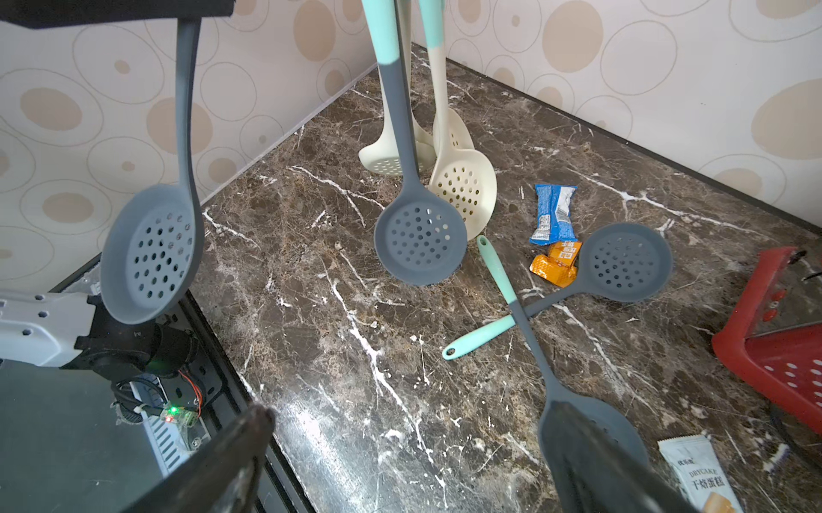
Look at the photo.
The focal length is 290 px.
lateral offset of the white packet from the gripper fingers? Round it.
right by 12 inches
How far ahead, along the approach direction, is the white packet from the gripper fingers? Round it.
5 inches
